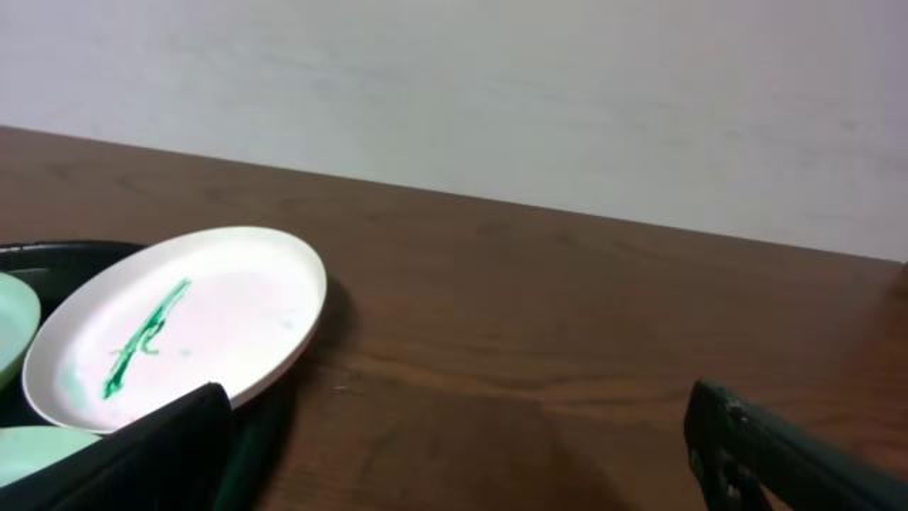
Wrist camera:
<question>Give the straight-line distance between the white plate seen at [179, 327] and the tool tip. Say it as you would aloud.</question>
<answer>Two hundred eighty-nine millimetres</answer>
